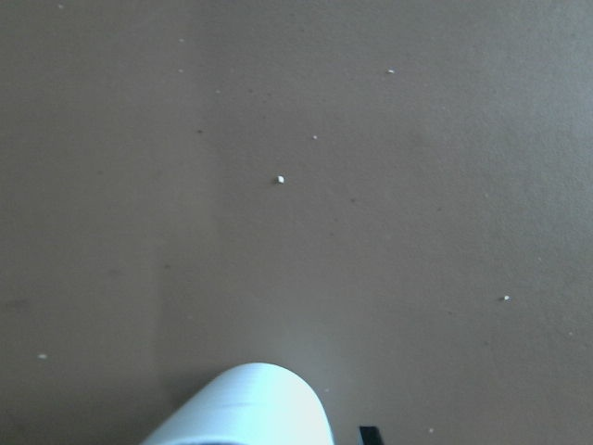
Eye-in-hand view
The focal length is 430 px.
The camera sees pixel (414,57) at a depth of 18.4 centimeters.
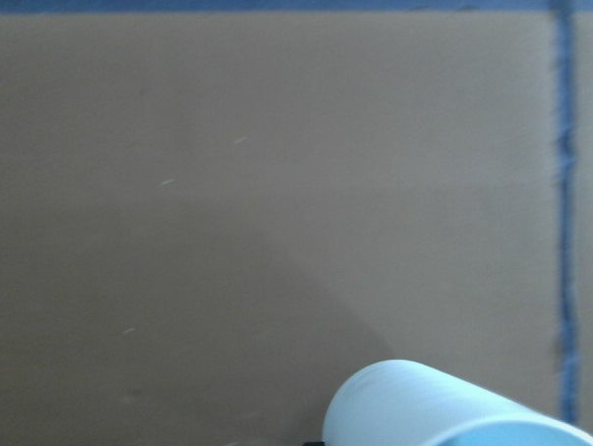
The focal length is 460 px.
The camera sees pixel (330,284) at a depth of 20.0 centimeters.
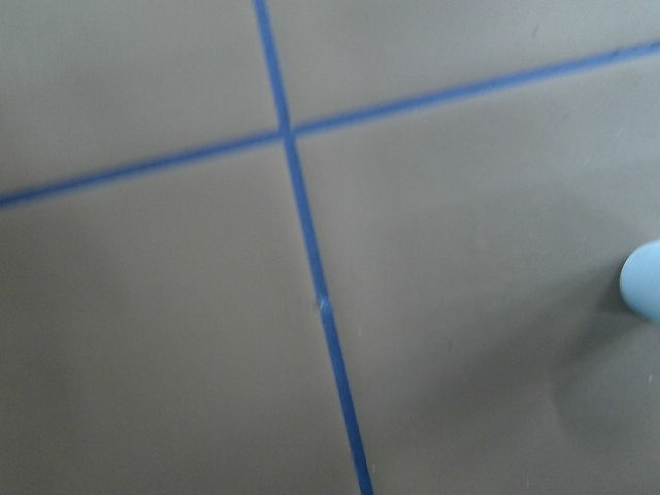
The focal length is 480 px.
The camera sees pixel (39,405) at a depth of 36.8 centimeters.
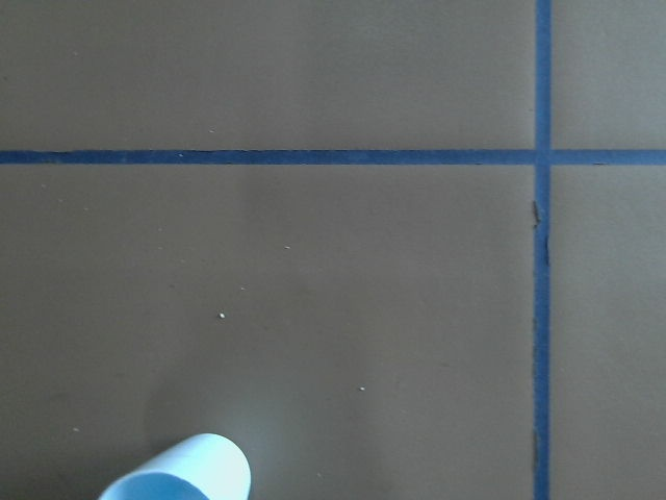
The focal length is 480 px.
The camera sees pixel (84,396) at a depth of 33.9 centimeters.
